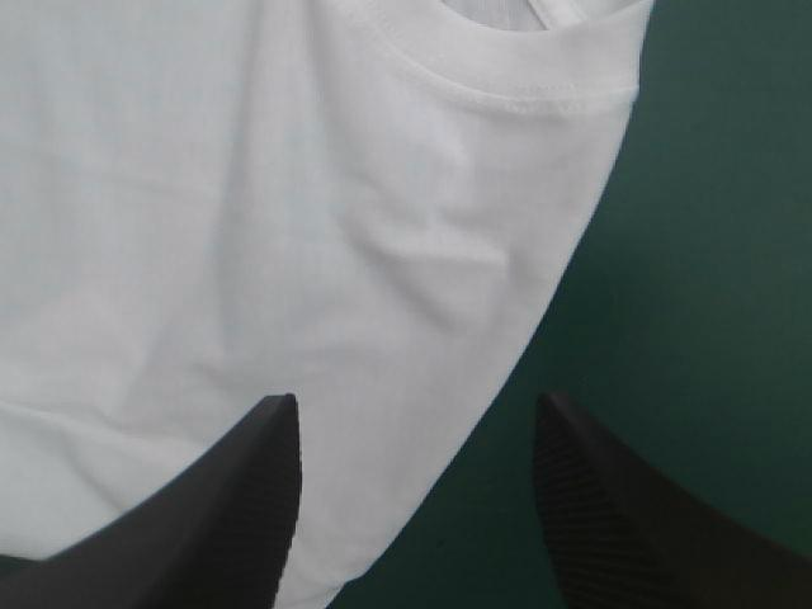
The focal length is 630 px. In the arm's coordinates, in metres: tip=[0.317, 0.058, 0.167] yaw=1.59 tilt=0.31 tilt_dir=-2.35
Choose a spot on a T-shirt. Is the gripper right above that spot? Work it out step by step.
T-shirt: at (255, 216)
Where the gripper would land: (464, 337)
Gap right in the picture ≈ -0.072 m
Gap up in the picture ≈ 0.037 m
Picture right, in the arm's axes = (cos(yaw), sin(yaw)) = (cos(1.59), sin(1.59)) = (-0.019, 1.000)
Picture up, in the arm's axes = (-sin(yaw), cos(yaw)) = (-1.000, -0.019)
Move = gap right * picture right + gap up * picture up = -0.072 * (-0.019, 1.000) + 0.037 * (-1.000, -0.019) = (-0.036, -0.073) m
New position = tip + move = (0.317, 0.058) + (-0.036, -0.073) = (0.281, -0.015) m
Length of the move = sqrt((-0.036)^2 + (-0.073)^2) = 0.081 m
Lined up (within 0.02 m)? 0.081 >= 0.02, so no
